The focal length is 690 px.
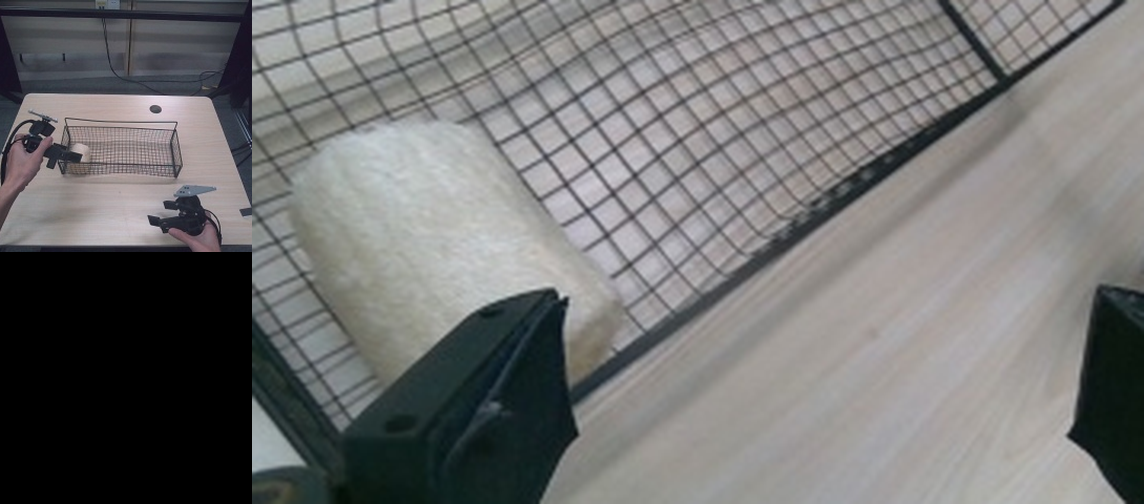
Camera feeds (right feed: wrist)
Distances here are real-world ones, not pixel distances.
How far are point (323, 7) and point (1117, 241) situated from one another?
1.281 feet

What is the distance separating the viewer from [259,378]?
7.95 inches

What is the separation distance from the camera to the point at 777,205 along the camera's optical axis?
0.29 m

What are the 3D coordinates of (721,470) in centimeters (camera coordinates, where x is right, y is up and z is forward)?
(0.8, -7.8, 24.3)

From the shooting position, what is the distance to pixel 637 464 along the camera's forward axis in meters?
0.23

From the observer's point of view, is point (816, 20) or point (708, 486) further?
point (816, 20)

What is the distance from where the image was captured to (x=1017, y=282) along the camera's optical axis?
33.0 centimetres

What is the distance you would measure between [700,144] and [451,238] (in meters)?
0.14

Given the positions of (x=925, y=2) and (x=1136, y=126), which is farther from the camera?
(x=1136, y=126)

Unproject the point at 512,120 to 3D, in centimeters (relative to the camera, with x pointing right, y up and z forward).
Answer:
(-6.9, 4.9, 26.8)

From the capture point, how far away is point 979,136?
35.9cm

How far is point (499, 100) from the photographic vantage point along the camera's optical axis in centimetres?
26.9

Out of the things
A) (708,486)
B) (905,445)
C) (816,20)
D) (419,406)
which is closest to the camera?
(419,406)

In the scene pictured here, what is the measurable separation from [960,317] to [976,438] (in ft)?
0.18

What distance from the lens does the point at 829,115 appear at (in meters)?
0.33

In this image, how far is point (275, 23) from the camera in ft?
0.81

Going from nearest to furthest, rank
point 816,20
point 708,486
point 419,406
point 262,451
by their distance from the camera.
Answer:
point 419,406 → point 262,451 → point 708,486 → point 816,20

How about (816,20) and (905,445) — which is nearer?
(905,445)

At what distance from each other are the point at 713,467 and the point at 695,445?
0.034 ft

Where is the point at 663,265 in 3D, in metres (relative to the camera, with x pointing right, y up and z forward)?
(-0.013, -0.006, 0.265)

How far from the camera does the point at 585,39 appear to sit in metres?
0.29

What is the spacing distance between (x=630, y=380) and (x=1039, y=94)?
30.2 centimetres

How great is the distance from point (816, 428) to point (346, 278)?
168 mm
